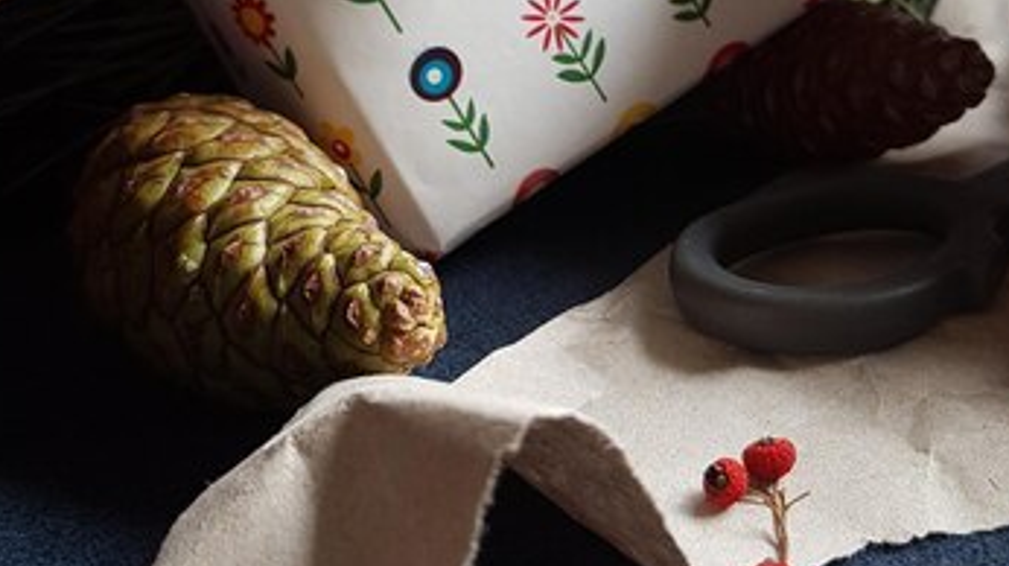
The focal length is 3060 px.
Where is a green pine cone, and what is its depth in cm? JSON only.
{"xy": [246, 255], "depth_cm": 49.9}
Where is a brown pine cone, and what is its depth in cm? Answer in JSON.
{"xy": [847, 83], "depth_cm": 55.9}
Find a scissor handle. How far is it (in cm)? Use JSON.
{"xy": [852, 211], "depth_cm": 54.1}
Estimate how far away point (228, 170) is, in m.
0.513
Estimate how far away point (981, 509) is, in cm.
47.8
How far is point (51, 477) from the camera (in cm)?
51.1
